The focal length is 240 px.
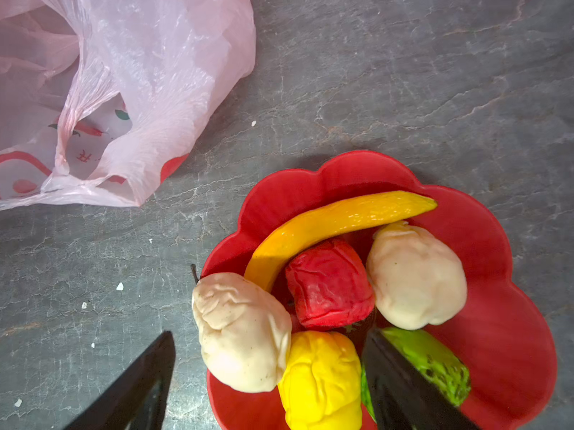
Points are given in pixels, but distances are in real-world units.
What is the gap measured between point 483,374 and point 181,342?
26.1cm

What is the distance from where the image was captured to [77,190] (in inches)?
7.70

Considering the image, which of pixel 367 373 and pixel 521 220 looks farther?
pixel 521 220

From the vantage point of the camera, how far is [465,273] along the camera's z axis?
0.690 feet

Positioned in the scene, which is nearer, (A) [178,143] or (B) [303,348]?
(B) [303,348]

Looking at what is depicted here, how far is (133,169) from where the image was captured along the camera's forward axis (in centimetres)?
20.4

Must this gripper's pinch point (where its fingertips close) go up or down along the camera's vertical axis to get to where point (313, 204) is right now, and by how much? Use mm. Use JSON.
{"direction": "up", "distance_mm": 58}

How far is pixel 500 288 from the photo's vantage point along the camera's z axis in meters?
0.19

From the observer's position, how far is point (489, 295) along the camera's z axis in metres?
0.20

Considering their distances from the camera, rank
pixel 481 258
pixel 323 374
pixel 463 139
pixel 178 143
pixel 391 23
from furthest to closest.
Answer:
pixel 391 23 > pixel 463 139 > pixel 178 143 > pixel 481 258 > pixel 323 374

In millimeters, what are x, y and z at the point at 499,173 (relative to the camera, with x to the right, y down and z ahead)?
(208, -39, 256)

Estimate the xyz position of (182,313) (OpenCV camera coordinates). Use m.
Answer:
(-0.114, 0.099, 0.253)

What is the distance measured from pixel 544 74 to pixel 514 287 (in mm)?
232

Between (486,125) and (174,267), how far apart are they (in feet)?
1.19

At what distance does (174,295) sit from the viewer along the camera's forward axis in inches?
10.16

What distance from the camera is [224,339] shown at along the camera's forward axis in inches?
5.80

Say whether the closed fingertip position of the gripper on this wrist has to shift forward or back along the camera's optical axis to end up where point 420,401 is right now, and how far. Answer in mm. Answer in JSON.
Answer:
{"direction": "back", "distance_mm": 28}

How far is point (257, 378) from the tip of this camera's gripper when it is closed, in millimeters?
72

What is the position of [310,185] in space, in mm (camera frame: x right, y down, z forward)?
(21, -26, 228)

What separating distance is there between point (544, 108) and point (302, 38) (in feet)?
0.89

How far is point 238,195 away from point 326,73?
0.587ft

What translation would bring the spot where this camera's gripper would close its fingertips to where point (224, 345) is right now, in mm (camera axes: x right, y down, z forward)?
(-29, 26, 51)

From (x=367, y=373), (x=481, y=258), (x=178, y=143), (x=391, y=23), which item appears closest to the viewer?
(x=367, y=373)

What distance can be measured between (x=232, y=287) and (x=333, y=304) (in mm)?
75

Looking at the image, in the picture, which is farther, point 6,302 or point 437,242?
point 6,302

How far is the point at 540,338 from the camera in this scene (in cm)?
18.1

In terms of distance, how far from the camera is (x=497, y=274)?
0.20 meters
